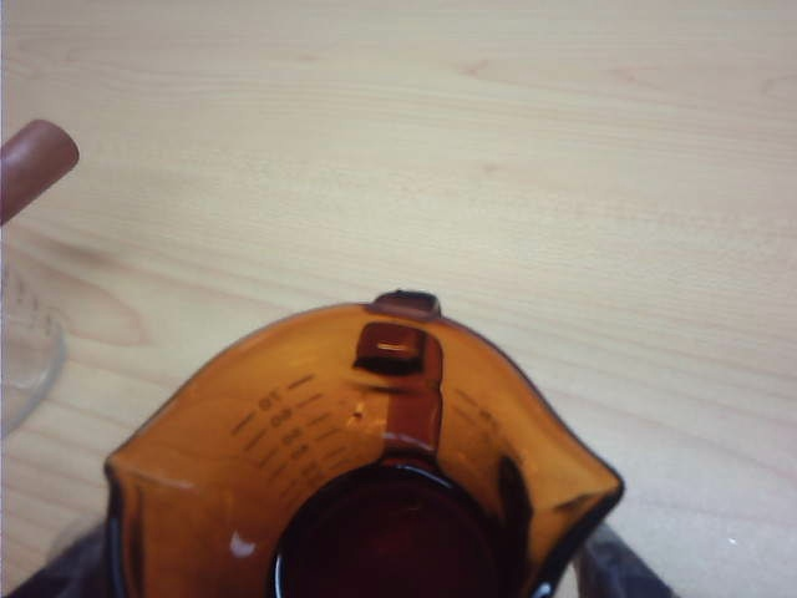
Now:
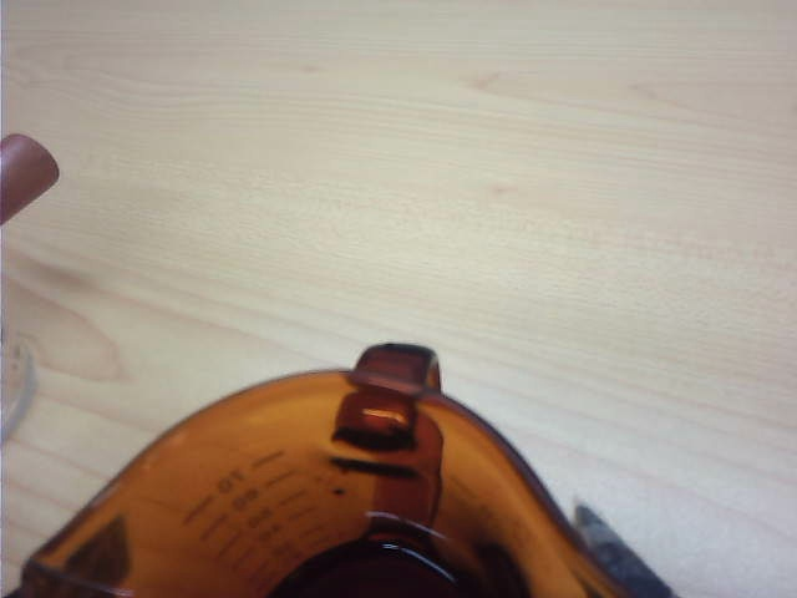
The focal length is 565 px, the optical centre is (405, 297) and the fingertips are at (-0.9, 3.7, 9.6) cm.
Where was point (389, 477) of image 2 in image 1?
[400, 401]
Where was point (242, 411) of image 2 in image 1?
[276, 338]
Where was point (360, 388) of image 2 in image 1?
[377, 317]
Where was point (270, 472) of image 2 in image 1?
[301, 394]
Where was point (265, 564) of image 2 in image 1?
[295, 482]
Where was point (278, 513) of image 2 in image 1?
[307, 433]
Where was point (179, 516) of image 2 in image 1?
[228, 427]
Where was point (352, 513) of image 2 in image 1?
[369, 436]
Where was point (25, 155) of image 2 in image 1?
[48, 138]
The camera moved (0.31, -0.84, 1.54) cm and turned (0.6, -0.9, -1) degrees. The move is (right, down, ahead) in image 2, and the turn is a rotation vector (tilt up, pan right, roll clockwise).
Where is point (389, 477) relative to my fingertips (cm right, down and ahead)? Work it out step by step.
Match in image 1: (400, 401)
Lens distortion: small
Corrected for the turn = (400, 401) rotated by (-0.6, 0.9, 1) degrees = (407, 407)
Parallax in y = 407 - 477 = -70 px
Pixels from centre = 407 - 297 = 110 px
Depth = (focal length * move down - pixels from centre * move ahead) / parallax = (565 * (-0.84) - 110 * 1.54) / (-70) = (-474.6 - 169.4) / (-70) = -644 / (-70) = 9.2 cm
Right of the camera = (x - centre x) * depth / focal length = (389 - 405) * 9.2 / 565 = -0.3 cm
Down from the camera = (y - centre y) * depth / focal length = (477 - 297) * 9.2 / 565 = 2.9 cm
From the fingertips = (right, down, depth) - fingertips = (-0.3, 2.9, 9.2) - (-0.9, 3.7, 9.6) = (0.6, -0.8, -0.4) cm
Would the fingertips close on that exact spot? yes
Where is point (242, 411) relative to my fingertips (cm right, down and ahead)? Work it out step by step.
Match in image 1: (276, 338)
Lens distortion: small
Corrected for the turn = (276, 338) rotated by (-0.6, 0.9, 1) degrees = (284, 342)
Parallax in y = 342 - 411 = -69 px
Pixels from centre = 342 - 297 = 45 px
Depth = (focal length * move down - pixels from centre * move ahead) / parallax = (565 * (-0.84) - 45 * 1.54) / (-69) = (-474.6 - 69.3) / (-69) = -543.9 / (-69) = 7.9 cm
Right of the camera = (x - centre x) * depth / focal length = (242 - 405) * 7.9 / 565 = -2.3 cm
Down from the camera = (y - centre y) * depth / focal length = (411 - 297) * 7.9 / 565 = 1.6 cm
From the fingertips = (right, down, depth) - fingertips = (-2.3, 1.6, 7.9) - (-0.9, 3.7, 9.6) = (-1.4, -2.1, -1.7) cm
Would the fingertips close on that exact spot? no
